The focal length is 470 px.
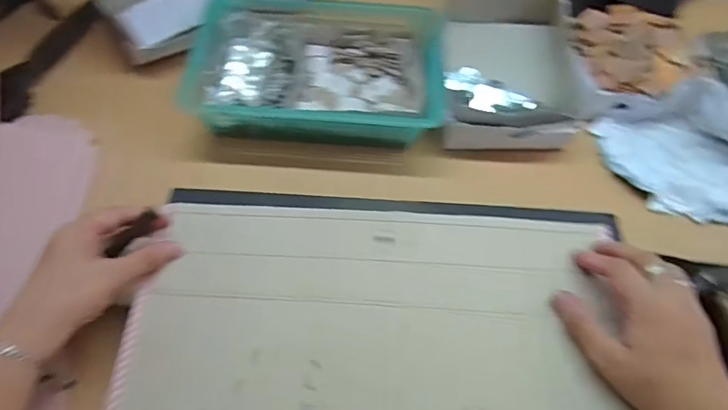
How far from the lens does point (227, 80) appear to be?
49.4 centimetres

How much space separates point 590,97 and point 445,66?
153mm

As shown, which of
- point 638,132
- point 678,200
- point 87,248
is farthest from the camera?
point 638,132

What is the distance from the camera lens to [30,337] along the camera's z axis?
30.4cm

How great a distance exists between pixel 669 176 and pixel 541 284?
0.203 m

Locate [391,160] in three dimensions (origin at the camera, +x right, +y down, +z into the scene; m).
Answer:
(0.029, -0.047, 0.512)

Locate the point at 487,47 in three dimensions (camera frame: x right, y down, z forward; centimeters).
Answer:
(13.3, -17.0, 53.2)

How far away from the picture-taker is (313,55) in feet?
1.719

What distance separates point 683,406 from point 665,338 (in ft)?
0.146

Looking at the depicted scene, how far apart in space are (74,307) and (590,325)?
37.6 cm

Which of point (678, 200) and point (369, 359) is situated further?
point (678, 200)

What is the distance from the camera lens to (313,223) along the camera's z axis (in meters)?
0.413

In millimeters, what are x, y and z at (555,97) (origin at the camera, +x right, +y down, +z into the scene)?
(198, -111, 508)

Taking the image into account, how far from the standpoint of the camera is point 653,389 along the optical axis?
0.320 m

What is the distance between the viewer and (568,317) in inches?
14.48

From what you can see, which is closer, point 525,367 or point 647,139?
point 525,367

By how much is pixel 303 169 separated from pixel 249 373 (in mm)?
239

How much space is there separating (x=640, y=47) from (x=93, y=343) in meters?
0.597

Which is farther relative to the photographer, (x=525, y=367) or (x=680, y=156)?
(x=680, y=156)

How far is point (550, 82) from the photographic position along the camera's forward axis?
20.18 inches

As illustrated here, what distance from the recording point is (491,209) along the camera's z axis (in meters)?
0.470

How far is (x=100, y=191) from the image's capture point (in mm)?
436

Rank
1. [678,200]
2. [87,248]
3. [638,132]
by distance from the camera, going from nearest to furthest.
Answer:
[87,248]
[678,200]
[638,132]
